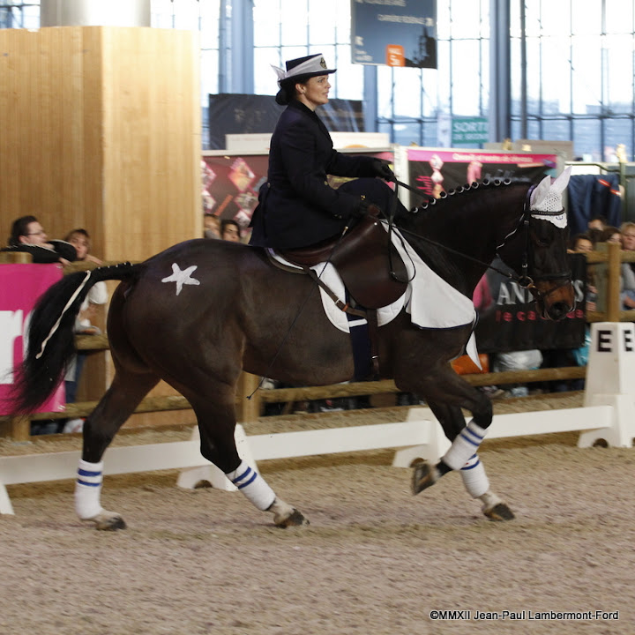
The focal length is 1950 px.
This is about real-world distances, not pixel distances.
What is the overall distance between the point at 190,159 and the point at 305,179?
7.03m

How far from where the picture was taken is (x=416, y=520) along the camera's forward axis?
10172 mm

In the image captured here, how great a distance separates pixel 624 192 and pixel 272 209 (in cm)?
2047

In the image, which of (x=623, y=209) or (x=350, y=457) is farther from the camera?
(x=623, y=209)

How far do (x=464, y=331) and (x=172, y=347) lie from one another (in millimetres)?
1462

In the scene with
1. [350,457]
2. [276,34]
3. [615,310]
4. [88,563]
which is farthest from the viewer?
[276,34]

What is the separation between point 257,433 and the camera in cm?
1459

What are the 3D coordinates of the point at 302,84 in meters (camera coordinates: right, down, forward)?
(-0.08, -1.16, 9.69)

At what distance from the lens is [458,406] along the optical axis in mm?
9687

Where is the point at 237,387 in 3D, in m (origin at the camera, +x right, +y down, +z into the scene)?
(-0.58, 0.51, 14.24)

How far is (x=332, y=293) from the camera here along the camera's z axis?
31.4 ft

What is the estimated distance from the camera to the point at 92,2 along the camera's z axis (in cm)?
1627

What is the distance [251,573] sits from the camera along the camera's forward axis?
8.05 metres

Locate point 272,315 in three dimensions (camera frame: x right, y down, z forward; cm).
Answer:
(-22, -1, 955)

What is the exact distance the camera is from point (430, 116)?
5547 cm

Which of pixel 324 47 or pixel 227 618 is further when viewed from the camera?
pixel 324 47

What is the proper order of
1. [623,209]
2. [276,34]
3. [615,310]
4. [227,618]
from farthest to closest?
[276,34], [623,209], [615,310], [227,618]

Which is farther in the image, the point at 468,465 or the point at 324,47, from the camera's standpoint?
the point at 324,47

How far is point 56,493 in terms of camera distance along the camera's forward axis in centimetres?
1180

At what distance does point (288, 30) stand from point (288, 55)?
27.5 inches

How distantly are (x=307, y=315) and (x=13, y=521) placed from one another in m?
1.87

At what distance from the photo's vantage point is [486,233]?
9.92 meters

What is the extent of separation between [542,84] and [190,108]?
37.9 meters
